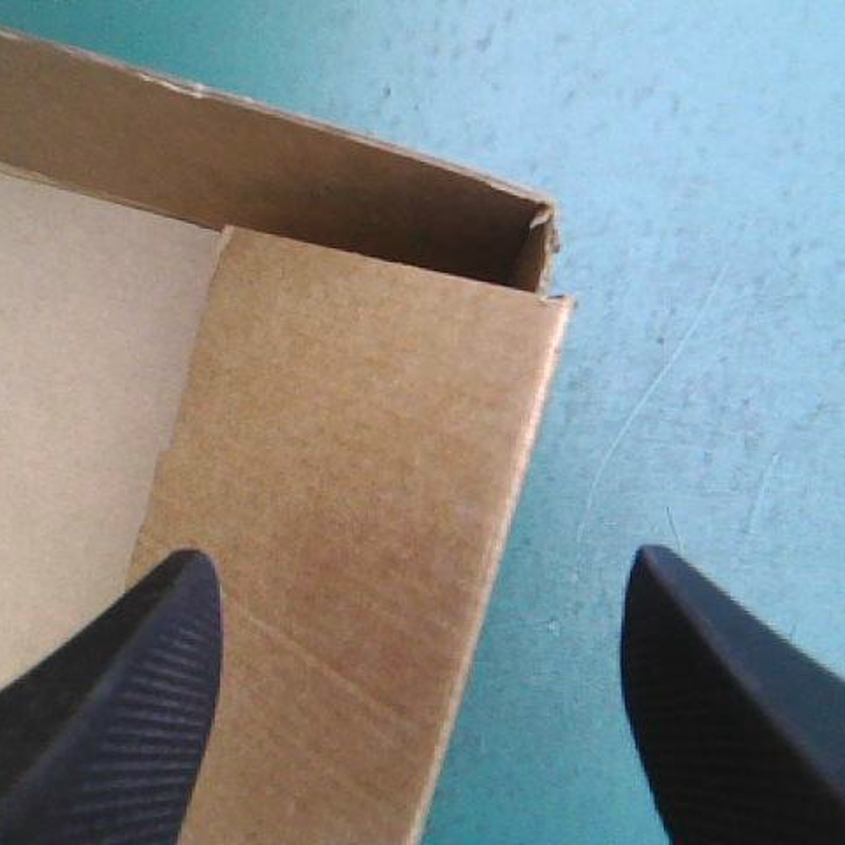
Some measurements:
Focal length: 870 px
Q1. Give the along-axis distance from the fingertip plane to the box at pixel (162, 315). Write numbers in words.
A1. sixteen centimetres

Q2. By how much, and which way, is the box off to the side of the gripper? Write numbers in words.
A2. eight centimetres left

